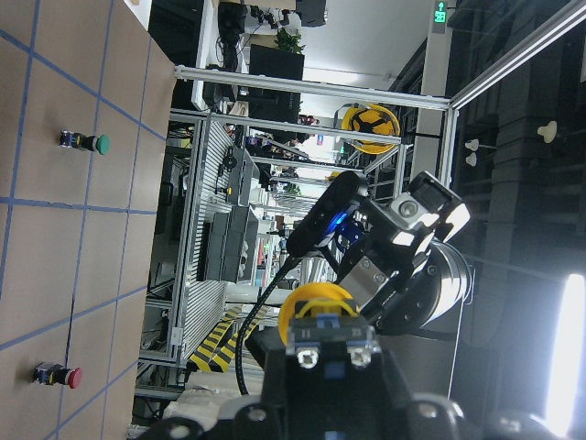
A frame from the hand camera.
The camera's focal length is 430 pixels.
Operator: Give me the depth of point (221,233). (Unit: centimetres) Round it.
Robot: 209
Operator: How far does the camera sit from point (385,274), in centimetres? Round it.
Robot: 27
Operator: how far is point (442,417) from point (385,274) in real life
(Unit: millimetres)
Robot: 167
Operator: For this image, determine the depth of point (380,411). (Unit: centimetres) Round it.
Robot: 13
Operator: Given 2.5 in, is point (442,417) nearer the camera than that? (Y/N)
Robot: N.
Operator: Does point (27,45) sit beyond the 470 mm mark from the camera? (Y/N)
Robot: Y.
